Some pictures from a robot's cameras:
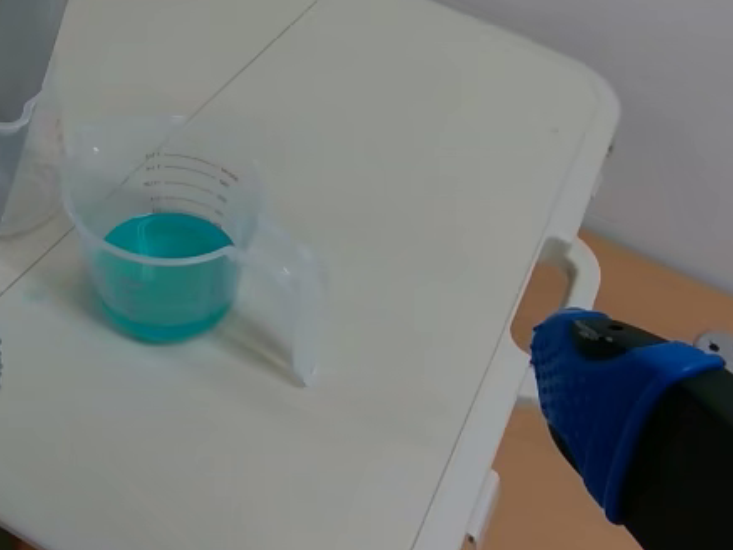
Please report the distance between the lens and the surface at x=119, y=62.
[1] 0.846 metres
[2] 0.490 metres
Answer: [2]
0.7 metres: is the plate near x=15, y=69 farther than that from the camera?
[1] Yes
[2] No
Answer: [2]
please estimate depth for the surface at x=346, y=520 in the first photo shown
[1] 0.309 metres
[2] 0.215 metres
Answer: [1]
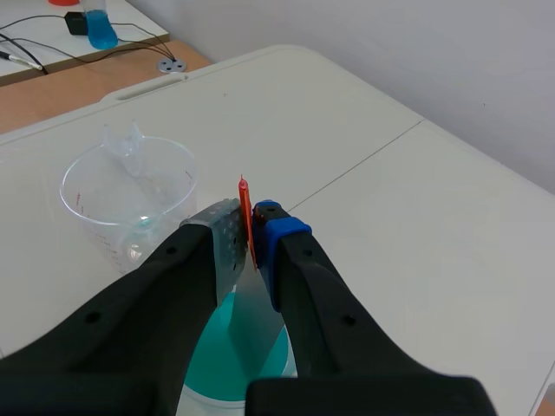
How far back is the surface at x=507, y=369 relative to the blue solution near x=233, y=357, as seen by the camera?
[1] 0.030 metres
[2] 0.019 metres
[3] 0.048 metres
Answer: [3]
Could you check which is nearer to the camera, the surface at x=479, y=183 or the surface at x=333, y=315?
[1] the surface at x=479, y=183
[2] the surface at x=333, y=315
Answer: [2]
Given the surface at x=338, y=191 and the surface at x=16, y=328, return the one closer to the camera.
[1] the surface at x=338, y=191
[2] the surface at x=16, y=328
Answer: [2]
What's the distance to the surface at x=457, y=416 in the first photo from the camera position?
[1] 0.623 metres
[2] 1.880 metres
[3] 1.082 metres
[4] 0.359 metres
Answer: [4]
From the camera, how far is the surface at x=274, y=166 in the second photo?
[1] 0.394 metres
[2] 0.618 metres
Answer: [1]
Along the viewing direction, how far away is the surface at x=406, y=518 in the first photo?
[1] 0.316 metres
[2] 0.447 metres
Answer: [1]
